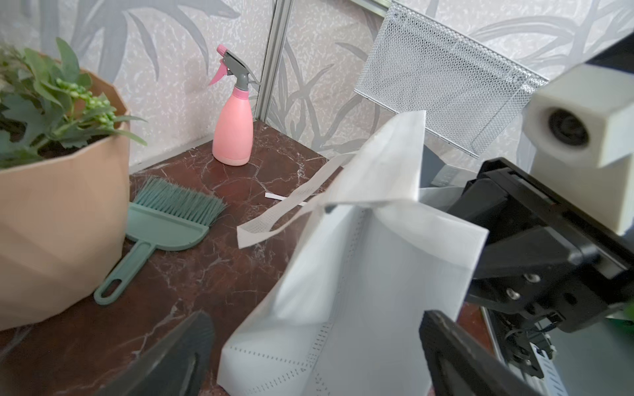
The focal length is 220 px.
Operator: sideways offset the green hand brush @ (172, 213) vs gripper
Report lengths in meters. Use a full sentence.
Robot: The TCP must translate sideways to align with the green hand brush @ (172, 213), by 0.224 m left.
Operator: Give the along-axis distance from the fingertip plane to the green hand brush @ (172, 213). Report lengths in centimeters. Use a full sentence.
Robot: Measured along the approach axis, the fingertips are short of the green hand brush @ (172, 213) by 23.8 cm.
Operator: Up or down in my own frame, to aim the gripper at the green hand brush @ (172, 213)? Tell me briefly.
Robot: Shift down.
